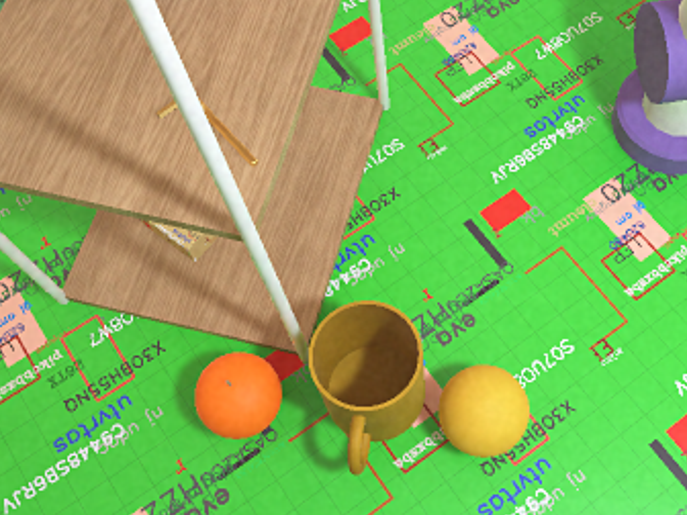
(1) I'd like the distance from the camera to the mug at (x=369, y=372).
Solution: 776 millimeters.
(2) Please estimate how far the mug at (x=369, y=372) lies from the spot at (x=107, y=246).
Solution: 267 millimeters.
(3) Tell me how far into the scene the spot at (x=240, y=307) sits, measured from the camera.
Solution: 805 millimeters.
